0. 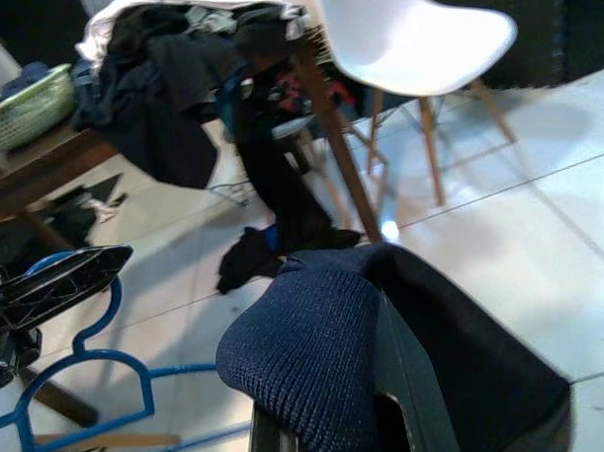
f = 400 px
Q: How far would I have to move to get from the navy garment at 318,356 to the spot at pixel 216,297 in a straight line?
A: 131.3 centimeters.
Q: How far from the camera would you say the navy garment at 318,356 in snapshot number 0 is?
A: 6.7 centimeters.
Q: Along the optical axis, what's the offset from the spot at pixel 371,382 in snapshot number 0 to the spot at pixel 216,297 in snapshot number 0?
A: 126.3 centimeters.
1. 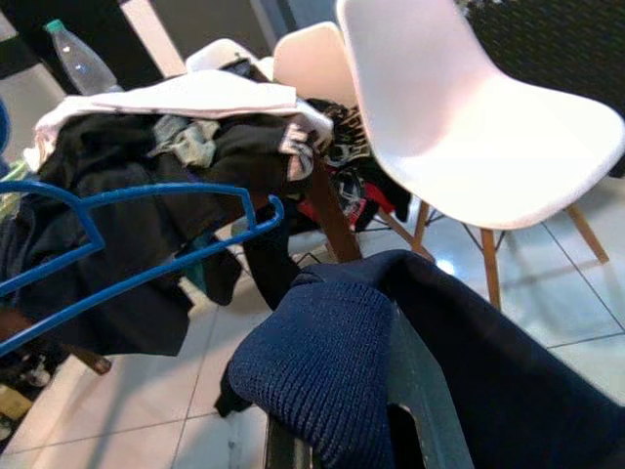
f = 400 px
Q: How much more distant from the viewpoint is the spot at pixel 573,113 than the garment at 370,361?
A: 76.2 centimeters.
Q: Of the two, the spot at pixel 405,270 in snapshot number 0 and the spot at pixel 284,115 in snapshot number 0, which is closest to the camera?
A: The spot at pixel 405,270 in snapshot number 0.
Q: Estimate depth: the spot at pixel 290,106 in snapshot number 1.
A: 59.8 centimeters.
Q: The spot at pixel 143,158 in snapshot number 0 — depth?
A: 79.0 centimeters.
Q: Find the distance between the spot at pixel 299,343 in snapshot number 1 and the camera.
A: 6.9 centimeters.
